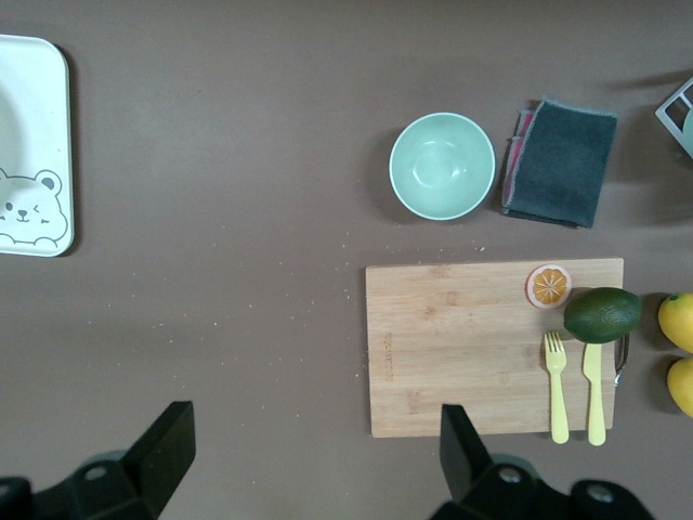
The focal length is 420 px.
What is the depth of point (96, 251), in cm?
55.3
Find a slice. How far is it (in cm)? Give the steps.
Pixel: (549, 284)
Edge pixels: (526, 286), (571, 286)
Apparent size = 571 − 526 = 45 px
Actual size ≈ 5.6 cm
Depth = focal length × actual size / apparent size = 420 × 5.6 / 45 = 52.3 cm
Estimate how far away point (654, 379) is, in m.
0.565
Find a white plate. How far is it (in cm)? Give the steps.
Pixel: (37, 228)
Edge pixels: (36, 38), (36, 255)
Apparent size = 255 − 38 = 217 px
Actual size ≈ 26.8 cm
Depth = focal length × actual size / apparent size = 420 × 26.8 / 217 = 51.9 cm
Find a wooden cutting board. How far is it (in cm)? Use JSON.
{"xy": [456, 330], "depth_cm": 54.5}
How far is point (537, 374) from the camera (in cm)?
55.2
